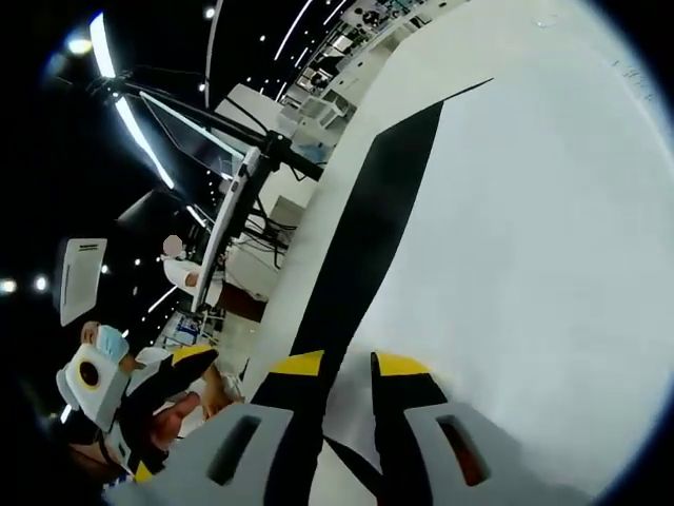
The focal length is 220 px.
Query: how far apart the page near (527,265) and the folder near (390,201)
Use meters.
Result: ~0.125 meters
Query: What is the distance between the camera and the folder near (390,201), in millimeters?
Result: ~177 millimeters
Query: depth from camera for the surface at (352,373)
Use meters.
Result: ~0.130 meters
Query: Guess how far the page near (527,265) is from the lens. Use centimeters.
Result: ~6.9 centimeters
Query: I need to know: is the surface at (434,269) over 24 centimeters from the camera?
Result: no
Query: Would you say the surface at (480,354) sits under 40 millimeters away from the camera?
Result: no
